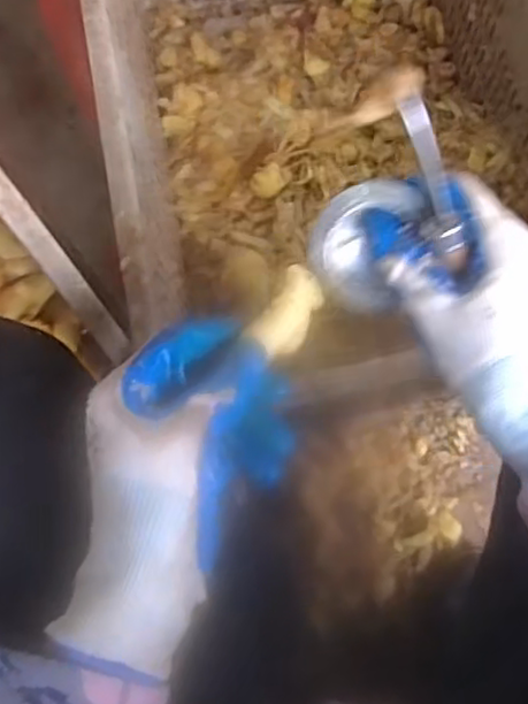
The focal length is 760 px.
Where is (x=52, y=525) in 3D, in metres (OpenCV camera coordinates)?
(-0.098, 0.080, 0.381)

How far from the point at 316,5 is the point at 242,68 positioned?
0.359 feet

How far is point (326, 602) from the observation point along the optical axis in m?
0.711

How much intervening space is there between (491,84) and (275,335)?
1.448 ft

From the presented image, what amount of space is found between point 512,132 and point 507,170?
4.0 cm

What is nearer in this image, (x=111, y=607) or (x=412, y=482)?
(x=111, y=607)

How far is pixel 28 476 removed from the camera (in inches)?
14.93

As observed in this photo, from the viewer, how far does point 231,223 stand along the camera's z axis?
73.4 cm

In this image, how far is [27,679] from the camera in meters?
0.305

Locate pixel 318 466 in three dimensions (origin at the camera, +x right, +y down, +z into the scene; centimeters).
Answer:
(5.4, 10.6, 73.3)

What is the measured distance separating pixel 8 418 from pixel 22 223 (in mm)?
123

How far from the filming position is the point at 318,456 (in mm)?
734

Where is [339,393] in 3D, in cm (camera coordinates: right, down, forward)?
(7.7, 3.9, 75.0)

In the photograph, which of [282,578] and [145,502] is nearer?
[145,502]

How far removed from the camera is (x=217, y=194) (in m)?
0.743

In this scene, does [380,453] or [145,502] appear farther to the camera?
[380,453]

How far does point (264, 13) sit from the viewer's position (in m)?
0.823

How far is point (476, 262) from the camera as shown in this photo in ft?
1.105

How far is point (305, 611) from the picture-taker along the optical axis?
70.4cm

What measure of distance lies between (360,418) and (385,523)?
0.333ft

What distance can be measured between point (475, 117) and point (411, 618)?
1.563 feet
